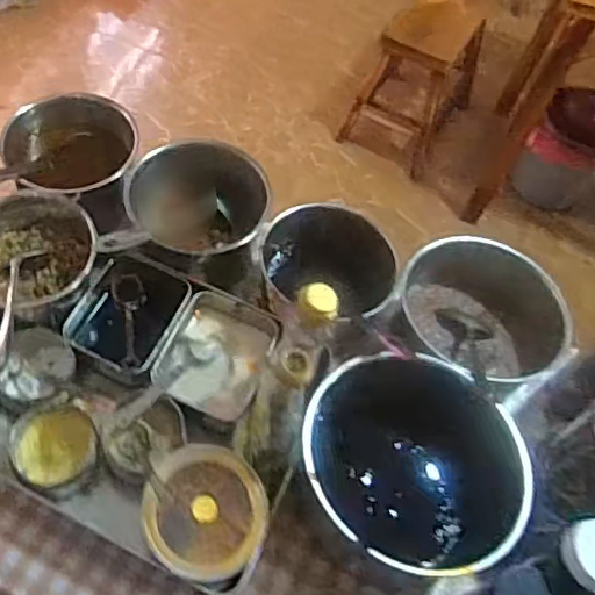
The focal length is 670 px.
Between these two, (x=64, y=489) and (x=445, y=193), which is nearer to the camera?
(x=64, y=489)

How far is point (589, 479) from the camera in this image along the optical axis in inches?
27.52

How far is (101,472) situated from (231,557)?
0.159 meters

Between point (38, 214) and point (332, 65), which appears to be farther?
point (332, 65)

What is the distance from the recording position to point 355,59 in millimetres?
2266

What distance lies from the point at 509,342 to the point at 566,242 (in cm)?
106.7

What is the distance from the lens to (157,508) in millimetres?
654

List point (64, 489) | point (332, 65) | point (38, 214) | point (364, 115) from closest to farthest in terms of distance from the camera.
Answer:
point (64, 489) < point (38, 214) < point (364, 115) < point (332, 65)

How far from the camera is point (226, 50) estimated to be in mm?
2145

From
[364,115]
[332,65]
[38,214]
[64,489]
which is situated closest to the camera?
[64,489]

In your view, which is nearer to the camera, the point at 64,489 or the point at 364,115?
the point at 64,489

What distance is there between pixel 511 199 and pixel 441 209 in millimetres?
179

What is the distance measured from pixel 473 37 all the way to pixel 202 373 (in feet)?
4.534

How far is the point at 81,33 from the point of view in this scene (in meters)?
1.983

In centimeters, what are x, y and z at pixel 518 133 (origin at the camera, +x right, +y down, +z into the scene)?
(54.2, -41.8, 175.0)

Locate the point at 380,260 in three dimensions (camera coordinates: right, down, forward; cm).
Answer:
(8.8, -4.3, 76.6)

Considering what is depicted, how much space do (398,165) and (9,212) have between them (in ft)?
4.382

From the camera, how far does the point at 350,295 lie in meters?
0.776

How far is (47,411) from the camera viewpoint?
0.688 m

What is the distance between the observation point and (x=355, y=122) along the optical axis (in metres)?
1.892

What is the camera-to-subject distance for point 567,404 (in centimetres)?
81.2

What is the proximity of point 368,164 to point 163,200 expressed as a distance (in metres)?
1.241

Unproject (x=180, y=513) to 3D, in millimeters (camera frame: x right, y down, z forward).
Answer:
(-114, 202, 660)
